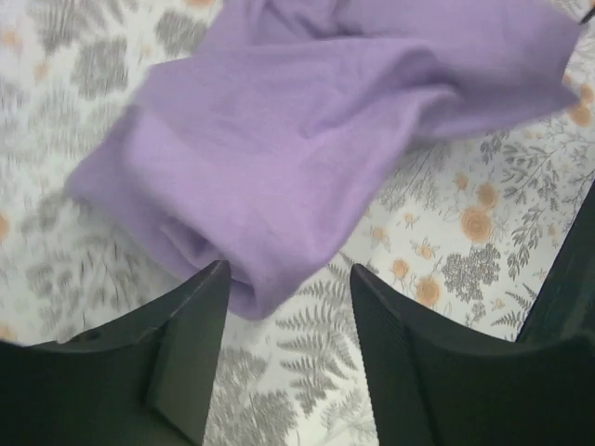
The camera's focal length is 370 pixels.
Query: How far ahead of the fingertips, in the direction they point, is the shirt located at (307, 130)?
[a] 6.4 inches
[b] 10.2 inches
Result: a
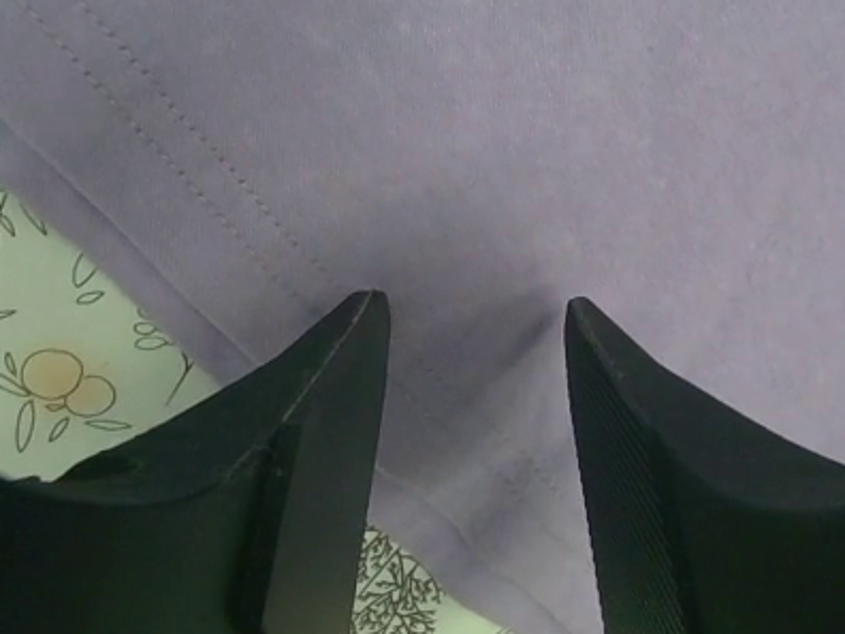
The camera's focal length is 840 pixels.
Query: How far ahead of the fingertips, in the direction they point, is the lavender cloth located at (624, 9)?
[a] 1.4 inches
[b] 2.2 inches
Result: a
